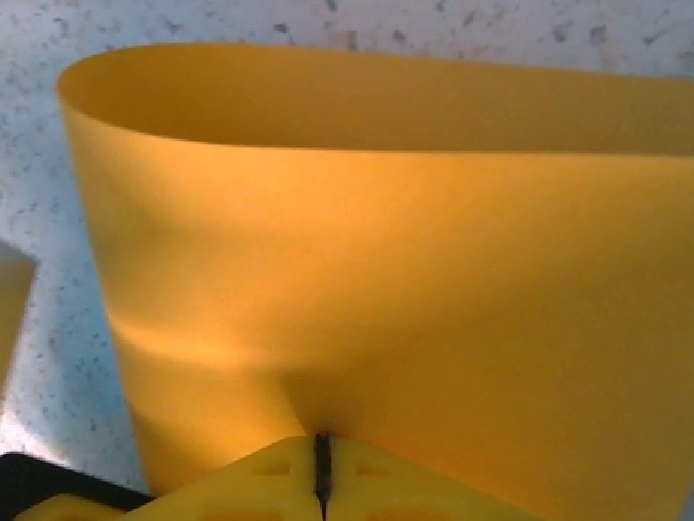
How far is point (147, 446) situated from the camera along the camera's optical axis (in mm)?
116

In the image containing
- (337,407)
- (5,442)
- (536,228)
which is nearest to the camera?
(536,228)

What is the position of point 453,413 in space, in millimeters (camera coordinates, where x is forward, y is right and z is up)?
(80, 14, -21)

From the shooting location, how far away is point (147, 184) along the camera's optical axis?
8.7 cm

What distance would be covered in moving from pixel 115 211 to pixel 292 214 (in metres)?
0.03

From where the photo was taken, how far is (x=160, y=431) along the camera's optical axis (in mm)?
110

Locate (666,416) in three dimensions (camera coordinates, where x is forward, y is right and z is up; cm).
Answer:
(6.9, 3.7, -1.8)

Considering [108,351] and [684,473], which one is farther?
[108,351]

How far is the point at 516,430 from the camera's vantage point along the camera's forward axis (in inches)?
3.03

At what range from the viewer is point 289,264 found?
8.2 cm

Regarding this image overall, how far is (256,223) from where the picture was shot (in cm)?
8.2

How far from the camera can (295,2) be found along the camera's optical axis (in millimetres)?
93

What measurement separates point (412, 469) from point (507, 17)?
6.1 centimetres

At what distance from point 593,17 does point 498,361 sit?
0.143 ft

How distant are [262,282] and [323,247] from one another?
0.01 m

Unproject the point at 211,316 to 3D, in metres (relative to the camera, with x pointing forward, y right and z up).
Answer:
(0.091, -0.021, -0.009)

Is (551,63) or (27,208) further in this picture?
(27,208)

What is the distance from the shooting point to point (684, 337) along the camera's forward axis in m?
0.07

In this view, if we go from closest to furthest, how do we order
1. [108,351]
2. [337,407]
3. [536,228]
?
1. [536,228]
2. [337,407]
3. [108,351]

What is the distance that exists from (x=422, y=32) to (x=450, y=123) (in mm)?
15

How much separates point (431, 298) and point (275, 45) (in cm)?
4.9

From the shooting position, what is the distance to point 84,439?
0.515 ft
